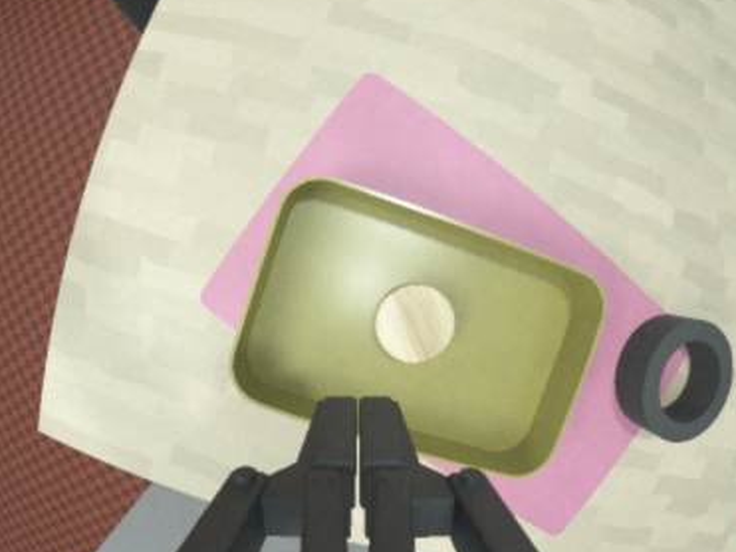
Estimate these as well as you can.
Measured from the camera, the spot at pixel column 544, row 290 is 0.387 meters away.
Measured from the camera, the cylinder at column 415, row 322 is 0.360 meters away.
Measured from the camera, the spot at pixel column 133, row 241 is 0.371 meters away.
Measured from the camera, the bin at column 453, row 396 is 0.385 meters away.
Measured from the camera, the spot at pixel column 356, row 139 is 0.378 meters away.
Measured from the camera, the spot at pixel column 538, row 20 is 0.384 meters away.
